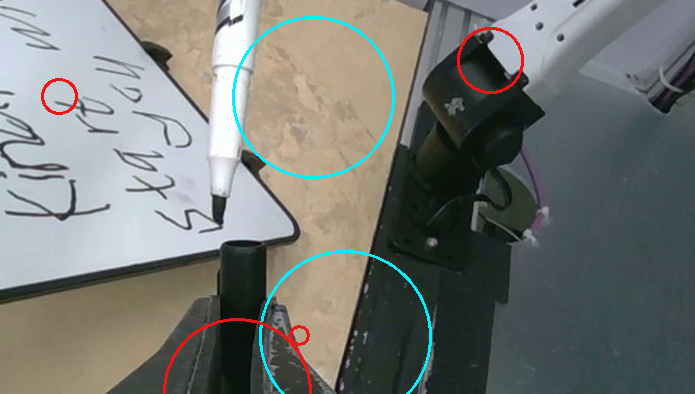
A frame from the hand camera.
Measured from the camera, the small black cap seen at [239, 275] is 140 millimetres away.
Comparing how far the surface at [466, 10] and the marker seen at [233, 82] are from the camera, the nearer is the marker seen at [233, 82].
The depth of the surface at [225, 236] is 415 millimetres.
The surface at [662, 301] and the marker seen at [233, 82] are 584 millimetres apart.
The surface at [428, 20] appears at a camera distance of 787 millimetres.
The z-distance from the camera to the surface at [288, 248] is 526 millimetres.
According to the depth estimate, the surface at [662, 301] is 612 millimetres from the camera.
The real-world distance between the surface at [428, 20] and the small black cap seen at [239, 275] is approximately 698 millimetres.
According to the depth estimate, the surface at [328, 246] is 540 millimetres from the camera.
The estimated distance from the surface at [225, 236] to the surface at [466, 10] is 532 millimetres.
